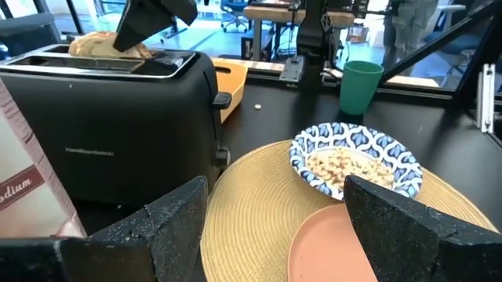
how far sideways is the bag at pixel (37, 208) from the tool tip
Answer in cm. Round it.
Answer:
18 centimetres left
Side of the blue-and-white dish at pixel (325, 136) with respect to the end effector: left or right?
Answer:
right
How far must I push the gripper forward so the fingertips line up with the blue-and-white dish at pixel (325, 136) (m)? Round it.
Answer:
0.32 metres
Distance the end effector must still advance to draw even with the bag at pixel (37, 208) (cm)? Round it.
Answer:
7 centimetres
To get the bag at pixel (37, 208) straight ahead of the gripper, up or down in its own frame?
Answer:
down
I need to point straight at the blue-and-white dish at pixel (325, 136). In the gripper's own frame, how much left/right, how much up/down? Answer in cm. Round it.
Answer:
11 centimetres right / 8 centimetres down
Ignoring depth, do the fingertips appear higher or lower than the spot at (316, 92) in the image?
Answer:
lower
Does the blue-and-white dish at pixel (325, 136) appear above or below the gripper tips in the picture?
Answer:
above
